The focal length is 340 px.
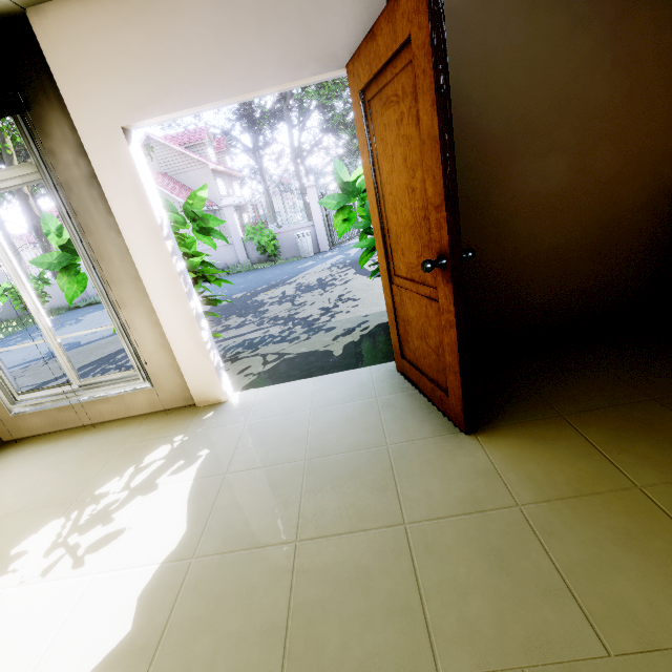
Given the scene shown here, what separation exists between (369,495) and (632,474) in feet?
3.88

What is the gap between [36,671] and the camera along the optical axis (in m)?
1.27

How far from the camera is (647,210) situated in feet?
7.91

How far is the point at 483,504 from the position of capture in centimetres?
151

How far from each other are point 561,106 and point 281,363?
9.64ft

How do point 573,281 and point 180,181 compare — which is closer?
point 573,281

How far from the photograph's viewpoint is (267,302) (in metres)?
7.49

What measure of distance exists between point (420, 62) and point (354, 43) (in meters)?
0.95

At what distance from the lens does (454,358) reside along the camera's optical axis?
5.91ft

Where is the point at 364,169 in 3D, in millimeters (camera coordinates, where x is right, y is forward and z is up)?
(189, 2203, 1091)

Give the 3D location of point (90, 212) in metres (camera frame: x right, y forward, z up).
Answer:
(-1.74, 2.39, 0.88)

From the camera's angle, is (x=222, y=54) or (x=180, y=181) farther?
(x=180, y=181)

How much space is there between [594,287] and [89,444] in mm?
4217

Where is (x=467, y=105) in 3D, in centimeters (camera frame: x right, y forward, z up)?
(85, 217, 149)

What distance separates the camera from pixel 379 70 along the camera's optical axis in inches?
67.1

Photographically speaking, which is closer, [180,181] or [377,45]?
[377,45]

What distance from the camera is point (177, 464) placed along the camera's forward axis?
2248 millimetres

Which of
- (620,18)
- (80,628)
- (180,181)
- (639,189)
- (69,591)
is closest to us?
(80,628)

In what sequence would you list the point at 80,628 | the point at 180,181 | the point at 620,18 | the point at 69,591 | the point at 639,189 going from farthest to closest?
the point at 180,181 → the point at 639,189 → the point at 620,18 → the point at 69,591 → the point at 80,628

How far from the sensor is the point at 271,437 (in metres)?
2.30

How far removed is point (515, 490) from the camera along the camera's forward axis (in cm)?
154

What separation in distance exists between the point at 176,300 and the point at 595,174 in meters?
3.15

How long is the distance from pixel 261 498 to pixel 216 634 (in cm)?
62
